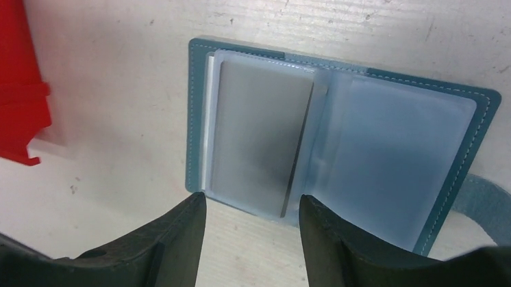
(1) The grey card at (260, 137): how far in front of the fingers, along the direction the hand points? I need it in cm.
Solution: 4.1
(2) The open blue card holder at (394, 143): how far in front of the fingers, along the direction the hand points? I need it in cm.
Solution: 2.1
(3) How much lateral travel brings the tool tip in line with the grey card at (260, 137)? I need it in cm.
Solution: 0.5 to the right
